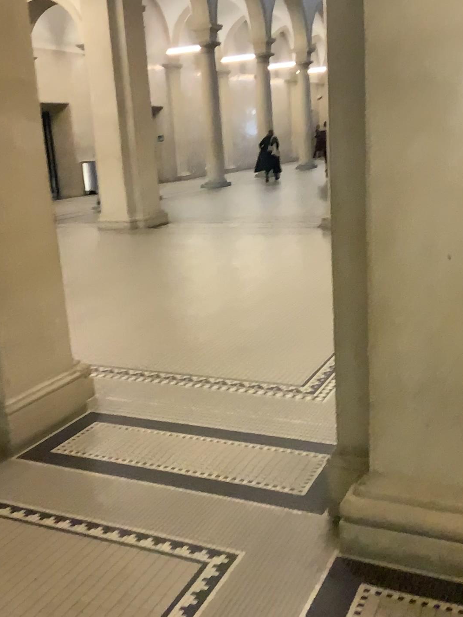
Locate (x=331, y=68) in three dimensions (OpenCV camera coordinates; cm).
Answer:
(35, -85, 242)

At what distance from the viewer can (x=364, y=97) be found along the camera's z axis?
90.4 inches

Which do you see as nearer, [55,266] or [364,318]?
[364,318]

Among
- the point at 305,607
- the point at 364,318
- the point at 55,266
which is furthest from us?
the point at 55,266

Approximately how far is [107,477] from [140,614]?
1023mm

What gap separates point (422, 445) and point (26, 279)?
2.21m

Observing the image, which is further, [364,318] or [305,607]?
[364,318]

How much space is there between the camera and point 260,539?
2.67 m

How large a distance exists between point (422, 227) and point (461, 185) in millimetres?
177

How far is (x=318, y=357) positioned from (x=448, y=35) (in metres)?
2.94

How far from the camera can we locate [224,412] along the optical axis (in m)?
3.92

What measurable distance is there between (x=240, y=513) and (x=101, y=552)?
59 centimetres

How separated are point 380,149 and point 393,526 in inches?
51.3

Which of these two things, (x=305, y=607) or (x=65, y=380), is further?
(x=65, y=380)

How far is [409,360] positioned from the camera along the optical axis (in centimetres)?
234

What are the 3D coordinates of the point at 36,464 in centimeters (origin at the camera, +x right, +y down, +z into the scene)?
(-96, 77, 341)

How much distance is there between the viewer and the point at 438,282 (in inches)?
87.6

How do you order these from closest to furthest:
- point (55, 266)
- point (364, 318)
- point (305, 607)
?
point (305, 607) → point (364, 318) → point (55, 266)

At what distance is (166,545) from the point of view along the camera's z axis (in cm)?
266

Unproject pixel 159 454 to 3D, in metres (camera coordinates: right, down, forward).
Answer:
(-0.36, 0.73, 3.45)

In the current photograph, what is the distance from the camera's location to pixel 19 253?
3.54m

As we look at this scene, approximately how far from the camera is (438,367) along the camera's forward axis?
230 cm

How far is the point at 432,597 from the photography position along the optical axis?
7.46 ft
